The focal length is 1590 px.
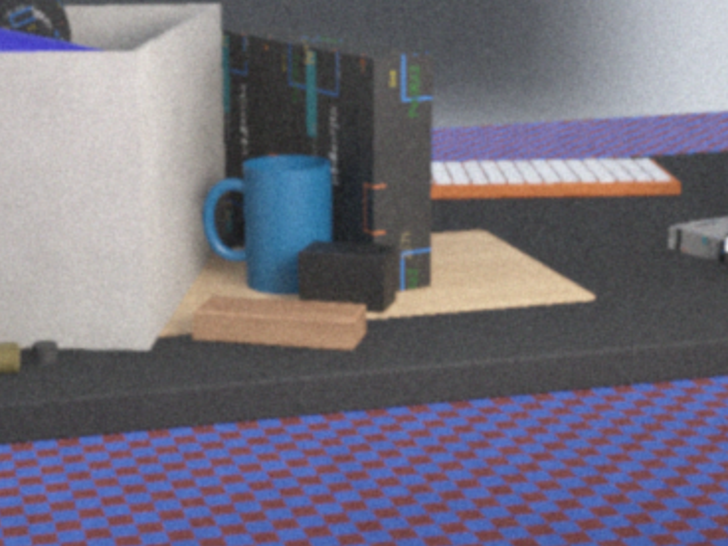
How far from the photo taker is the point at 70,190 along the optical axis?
1143 millimetres

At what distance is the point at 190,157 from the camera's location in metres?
1.336

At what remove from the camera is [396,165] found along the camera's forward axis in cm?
129.8

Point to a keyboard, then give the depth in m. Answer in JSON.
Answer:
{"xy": [550, 179], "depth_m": 1.703}

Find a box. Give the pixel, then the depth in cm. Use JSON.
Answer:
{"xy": [349, 273], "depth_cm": 126.2}

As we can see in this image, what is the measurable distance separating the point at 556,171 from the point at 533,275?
391 mm

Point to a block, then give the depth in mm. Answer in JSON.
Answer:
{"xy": [279, 323], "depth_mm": 1173}

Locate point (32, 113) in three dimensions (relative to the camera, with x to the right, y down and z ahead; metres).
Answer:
(-0.238, -0.115, 1.130)

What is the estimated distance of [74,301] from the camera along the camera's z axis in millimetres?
1164

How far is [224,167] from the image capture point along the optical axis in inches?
59.82

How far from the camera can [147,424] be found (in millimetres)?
1084

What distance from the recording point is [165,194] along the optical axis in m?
1.225

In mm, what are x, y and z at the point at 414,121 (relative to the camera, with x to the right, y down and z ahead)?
(40, -123, 1298)

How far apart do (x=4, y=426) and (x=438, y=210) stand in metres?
0.681

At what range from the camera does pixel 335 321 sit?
116.3cm
